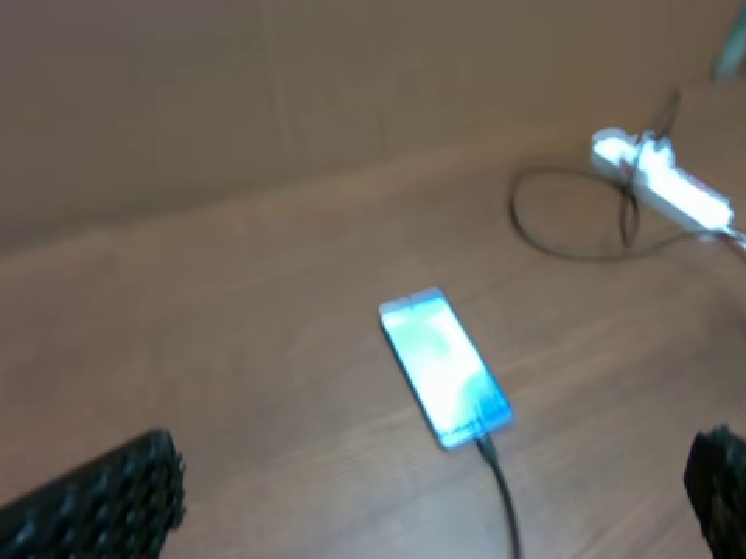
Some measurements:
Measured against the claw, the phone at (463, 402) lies right.
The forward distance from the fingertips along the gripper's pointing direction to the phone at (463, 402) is 11.7 in.
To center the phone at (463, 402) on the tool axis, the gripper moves 1.4 in right and 9.2 in down.
